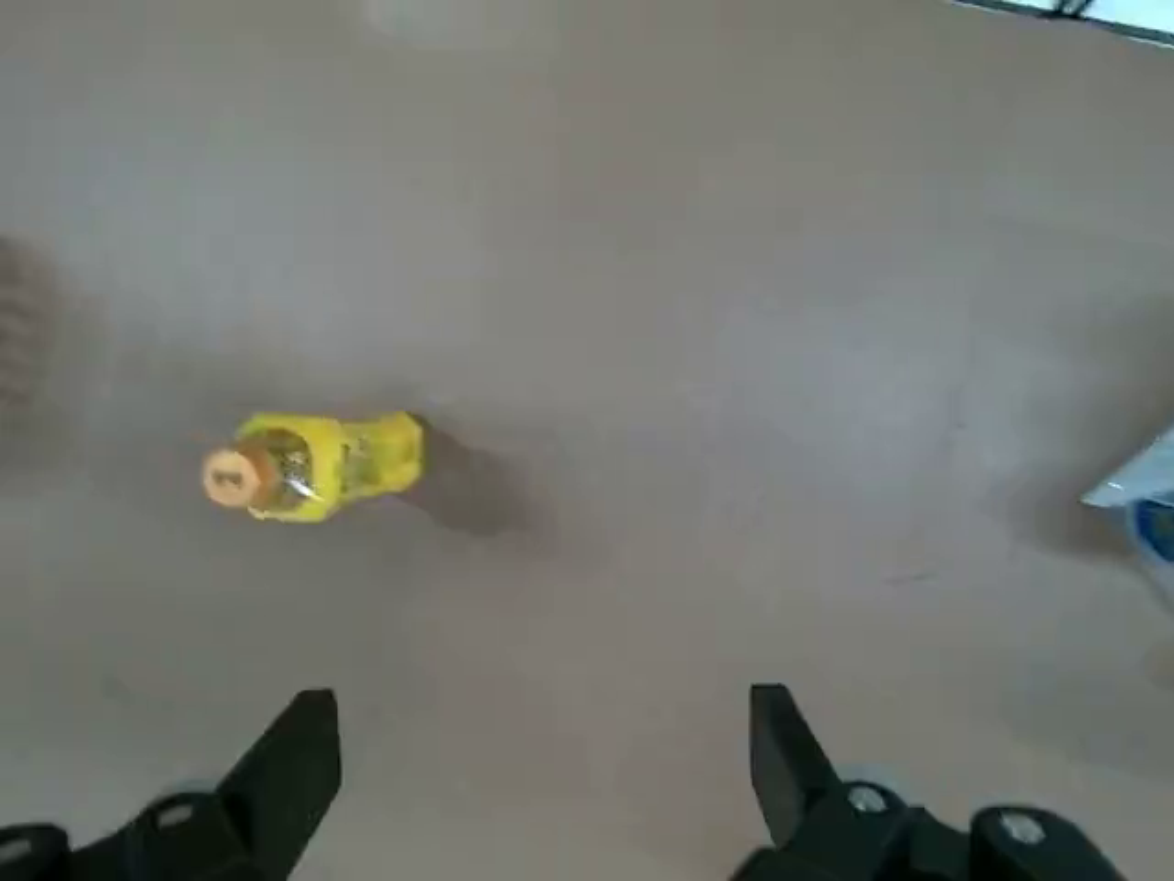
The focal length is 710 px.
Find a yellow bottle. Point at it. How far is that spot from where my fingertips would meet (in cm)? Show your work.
Where the fingertips would meet: pixel (550, 692), depth: about 15.6 cm
Yellow bottle: pixel (290, 468), depth: about 37.7 cm
Ahead = object depth - fingertip depth = 37.7 - 15.6 = 22.1 cm
Right of the fingertips: about -15.0 cm
Down from the fingertips: about -4.1 cm
Straight-line distance = sqrt(ahead^2 + right^2 + down^2) = sqrt(22.1^2 + (-15.0)^2 + (-4.1)^2) = 27.0 cm
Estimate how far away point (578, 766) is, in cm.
57.4
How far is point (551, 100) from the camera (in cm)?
54.2
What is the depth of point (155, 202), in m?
0.571
